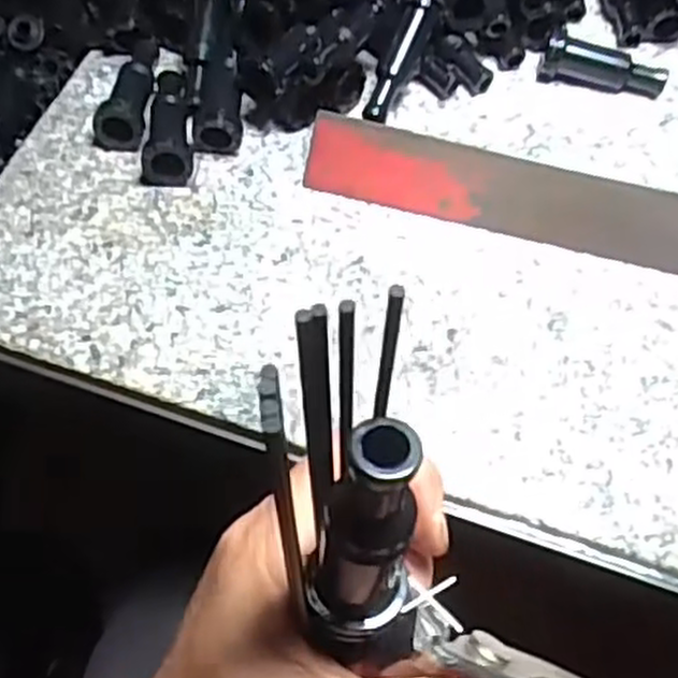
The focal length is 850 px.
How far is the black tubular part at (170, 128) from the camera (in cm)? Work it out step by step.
Edges: (167, 70), (167, 186)
Physical size ≈ 5.7 cm
Size in pixels = 186 - 70 = 116 px
Depth = focal length * physical size / size in pixels = 850 * 5.7 / 116 = 41.8 cm
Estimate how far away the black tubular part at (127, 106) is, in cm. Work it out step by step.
Edges: (131, 60), (113, 151)
Physical size ≈ 4.6 cm
Size in pixels = sqrt((131 - 113)^2 + (151 - 60)^2) = 93 px
Depth = focal length * physical size / size in pixels = 850 * 4.6 / 93 = 42.0 cm
